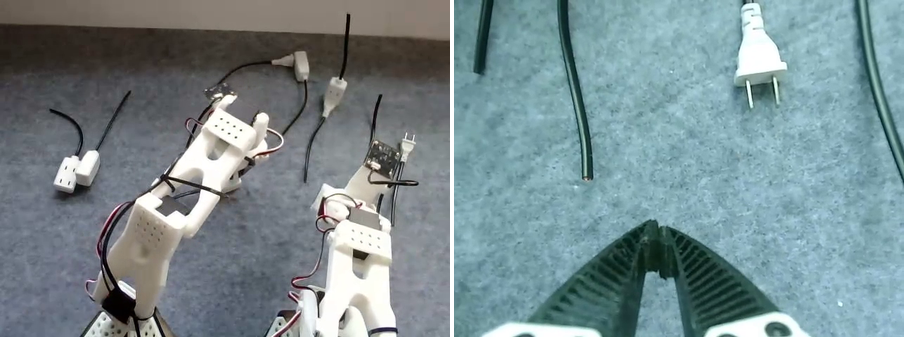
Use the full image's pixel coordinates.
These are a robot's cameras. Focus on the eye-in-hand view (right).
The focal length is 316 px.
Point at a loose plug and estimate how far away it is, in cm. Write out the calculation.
Location: (760, 57)
Opposite edges: (738, 53), (780, 57)
Apparent span = √((780 − 738)² + (57 − 53)²) = 42 px
Physical span ≈ 2.0 cm
Distance = focal length × physical span ÷ apparent span = 316 × 2.0 ÷ 42 = 15.0 cm
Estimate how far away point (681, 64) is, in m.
0.17
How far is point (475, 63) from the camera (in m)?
0.18
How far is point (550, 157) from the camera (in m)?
0.17
